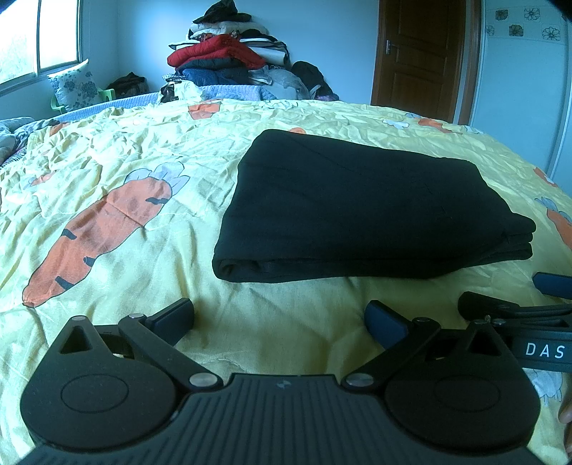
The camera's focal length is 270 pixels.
[request] Estimate the camera's range to the spot at 470,292. A rough figure will do.
[reply] The depth is 147 millimetres.
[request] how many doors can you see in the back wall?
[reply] There is one door.
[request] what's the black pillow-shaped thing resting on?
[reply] It's on the pale yellow patterned sheet.
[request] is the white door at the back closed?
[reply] The door is dark brown, not white.
[request] Give the depth of the spot at 221,355 relative to the camera. A rough figure will do.
[reply] Looks like 124 millimetres.
[request] Along the optical axis, what's the offset from the spot at 232,367 to the bedspread seen at 118,167? A rough figure will do.
[reply] Estimated 177 millimetres.
[request] What depth would a depth sensor at the camera report for the spot at 166,309? A rough figure will do.
[reply] It's roughly 116 millimetres from the lens.
